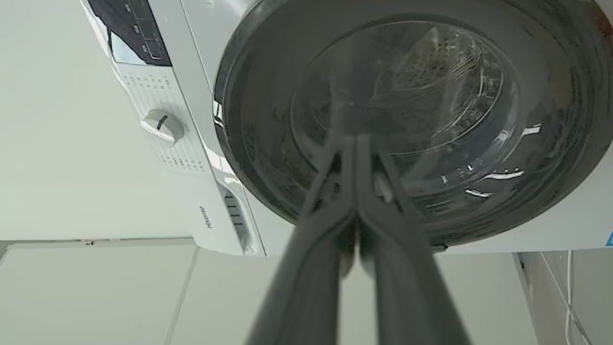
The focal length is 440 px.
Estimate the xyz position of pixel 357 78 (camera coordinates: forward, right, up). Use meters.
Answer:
(0.550, 0.065, 0.121)

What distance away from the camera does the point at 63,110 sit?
149.1cm

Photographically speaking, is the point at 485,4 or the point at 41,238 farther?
the point at 41,238

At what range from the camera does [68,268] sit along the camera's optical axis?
6.635ft

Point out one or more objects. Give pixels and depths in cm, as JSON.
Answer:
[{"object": "door", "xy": [421, 85], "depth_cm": 56.2}]

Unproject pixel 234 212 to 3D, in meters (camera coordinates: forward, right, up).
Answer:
(0.724, -0.113, -0.062)

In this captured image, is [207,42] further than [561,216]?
No

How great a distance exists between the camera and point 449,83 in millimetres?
558

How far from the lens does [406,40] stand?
509 millimetres

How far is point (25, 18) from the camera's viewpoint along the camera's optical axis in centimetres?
124.8

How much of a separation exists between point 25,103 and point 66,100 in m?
0.149

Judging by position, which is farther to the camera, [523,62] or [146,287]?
[146,287]

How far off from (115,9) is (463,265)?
1.359 meters

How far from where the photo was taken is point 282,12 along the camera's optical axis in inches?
16.24

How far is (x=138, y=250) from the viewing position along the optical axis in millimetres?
2012

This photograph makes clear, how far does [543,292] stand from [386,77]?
123.1 centimetres

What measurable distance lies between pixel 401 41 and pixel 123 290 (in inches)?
68.22

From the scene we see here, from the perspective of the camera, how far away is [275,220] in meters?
0.713
